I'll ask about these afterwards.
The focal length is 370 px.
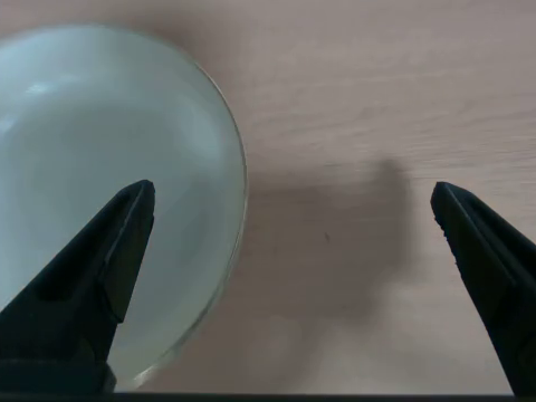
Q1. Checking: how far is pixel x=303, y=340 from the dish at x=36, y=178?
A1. 168 mm.

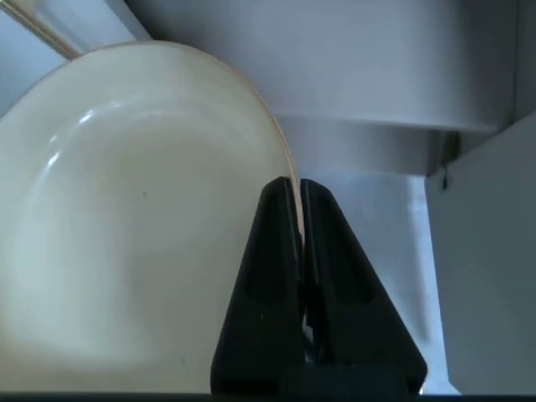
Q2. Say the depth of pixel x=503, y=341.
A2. 474 mm.

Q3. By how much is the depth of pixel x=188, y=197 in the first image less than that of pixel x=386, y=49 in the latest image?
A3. 297 mm.

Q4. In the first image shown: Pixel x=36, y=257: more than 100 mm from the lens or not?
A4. Yes.

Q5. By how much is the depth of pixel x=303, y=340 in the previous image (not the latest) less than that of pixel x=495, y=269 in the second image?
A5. 312 mm.

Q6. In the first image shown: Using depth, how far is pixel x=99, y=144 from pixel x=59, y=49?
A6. 52 mm.

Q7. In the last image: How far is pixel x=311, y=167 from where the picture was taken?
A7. 793 mm.

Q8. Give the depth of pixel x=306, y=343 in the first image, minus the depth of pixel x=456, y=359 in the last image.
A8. -468 mm.

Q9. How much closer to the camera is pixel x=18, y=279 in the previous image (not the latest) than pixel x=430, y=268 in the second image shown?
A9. 634 mm.

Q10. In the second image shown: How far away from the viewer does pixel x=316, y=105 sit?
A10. 499 mm.

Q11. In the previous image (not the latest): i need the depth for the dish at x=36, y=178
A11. 202 mm.

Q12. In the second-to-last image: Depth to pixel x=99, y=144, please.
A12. 199 mm.

